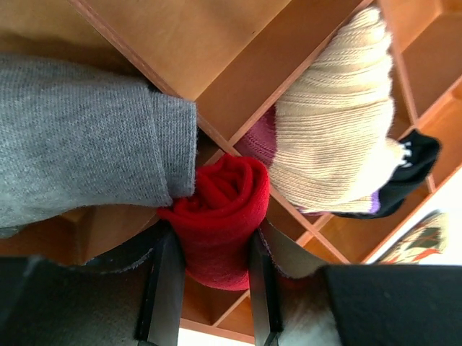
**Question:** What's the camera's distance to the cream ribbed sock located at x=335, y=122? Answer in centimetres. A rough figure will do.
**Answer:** The cream ribbed sock located at x=335, y=122 sits about 12 centimetres away.

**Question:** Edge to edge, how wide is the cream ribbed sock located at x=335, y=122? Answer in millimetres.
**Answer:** roughly 55 millimetres

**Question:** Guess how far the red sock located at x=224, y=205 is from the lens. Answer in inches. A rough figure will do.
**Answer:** Looks like 4 inches.

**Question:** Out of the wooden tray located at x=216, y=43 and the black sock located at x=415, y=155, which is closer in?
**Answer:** That would be the wooden tray.

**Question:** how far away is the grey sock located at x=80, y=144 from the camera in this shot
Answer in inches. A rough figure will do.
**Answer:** It's roughly 3 inches from the lens.

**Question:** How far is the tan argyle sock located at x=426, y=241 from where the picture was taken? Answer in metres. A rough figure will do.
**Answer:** About 0.34 metres from the camera.

